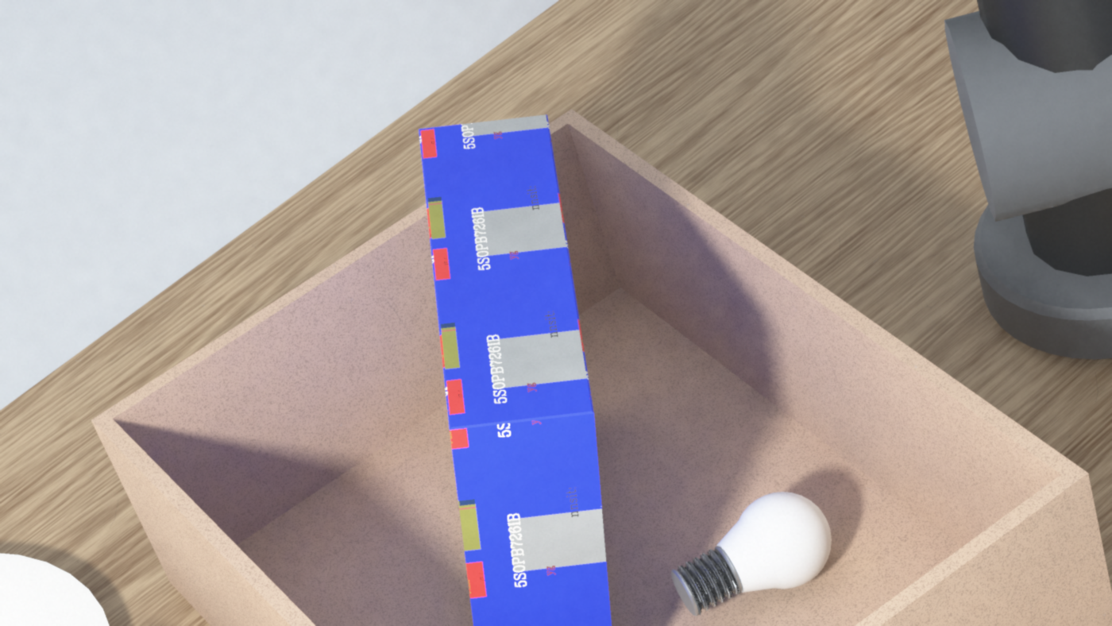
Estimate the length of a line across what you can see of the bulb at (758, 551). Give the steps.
True size ≈ 7.9 cm
Edges: (678, 592), (826, 518)
Apparent size = √((826 - 678)² + (592 - 518)²) = 165 px
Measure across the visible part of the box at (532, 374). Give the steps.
True size ≈ 6.2 cm
Edges: (444, 384), (586, 369)
Apparent size = √((586 - 444)² + (384 - 369)²) = 143 px
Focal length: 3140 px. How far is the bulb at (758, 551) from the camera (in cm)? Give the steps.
Depth = focal length · true size / apparent size = 3140 · 7.9 / 165 = 150.3 cm
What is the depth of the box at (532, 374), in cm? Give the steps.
Depth = focal length · true size / apparent size = 3140 · 6.2 / 143 = 136.1 cm
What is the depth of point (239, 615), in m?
1.510
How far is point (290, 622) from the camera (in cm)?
141.4
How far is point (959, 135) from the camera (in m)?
1.735
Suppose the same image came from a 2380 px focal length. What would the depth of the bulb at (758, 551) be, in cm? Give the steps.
Depth = focal length · true size / apparent size = 2380 · 7.9 / 165 = 114.0 cm
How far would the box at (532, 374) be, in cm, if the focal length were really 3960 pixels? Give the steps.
Depth = focal length · true size / apparent size = 3960 · 6.2 / 143 = 171.7 cm
